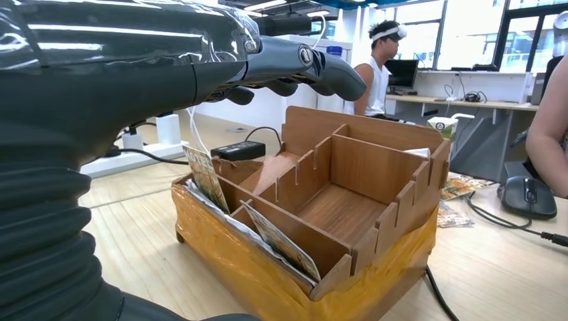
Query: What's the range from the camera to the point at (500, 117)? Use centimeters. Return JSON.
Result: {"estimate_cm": 180}
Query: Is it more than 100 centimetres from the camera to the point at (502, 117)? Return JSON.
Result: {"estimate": true}
